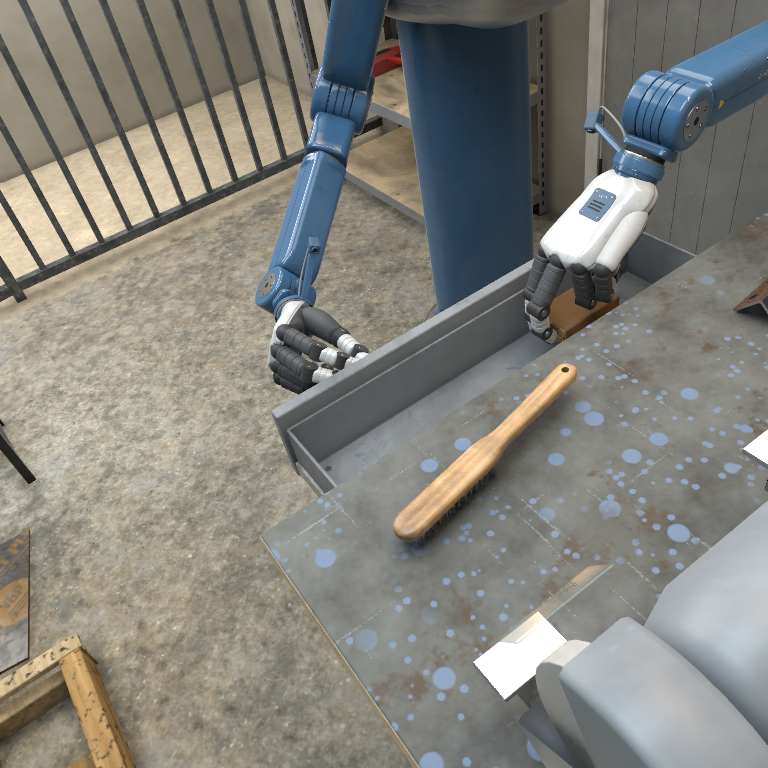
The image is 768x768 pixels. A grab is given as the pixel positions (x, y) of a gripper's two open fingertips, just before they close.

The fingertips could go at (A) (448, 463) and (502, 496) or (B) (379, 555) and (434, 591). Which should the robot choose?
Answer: A

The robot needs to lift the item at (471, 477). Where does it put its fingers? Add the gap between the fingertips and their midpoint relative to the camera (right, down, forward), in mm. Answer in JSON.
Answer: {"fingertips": [[469, 441], [523, 479]], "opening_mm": 74, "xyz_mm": [113, 77, 721]}

